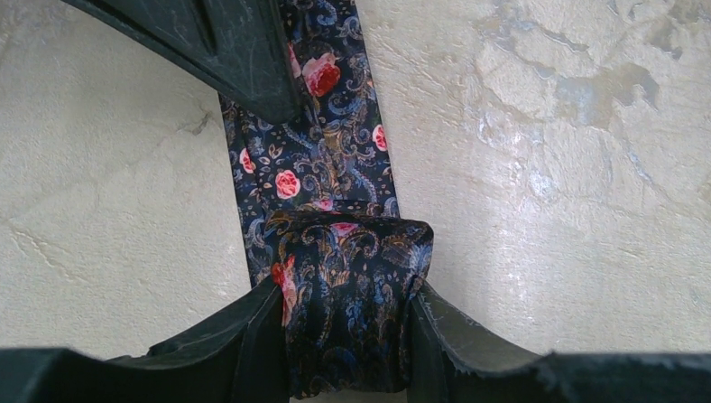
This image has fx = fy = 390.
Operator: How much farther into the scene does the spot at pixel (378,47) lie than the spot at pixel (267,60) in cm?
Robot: 4.3
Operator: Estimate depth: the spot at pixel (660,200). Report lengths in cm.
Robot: 16.1
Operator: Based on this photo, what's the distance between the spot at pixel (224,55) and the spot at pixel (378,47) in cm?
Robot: 7.6
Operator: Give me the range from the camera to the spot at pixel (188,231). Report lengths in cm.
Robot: 16.9
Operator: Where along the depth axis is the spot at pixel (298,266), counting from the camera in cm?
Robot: 11.5
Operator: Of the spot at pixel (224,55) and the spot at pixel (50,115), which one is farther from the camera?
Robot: spot at pixel (50,115)
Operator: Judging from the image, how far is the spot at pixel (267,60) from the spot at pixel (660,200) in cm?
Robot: 17.1
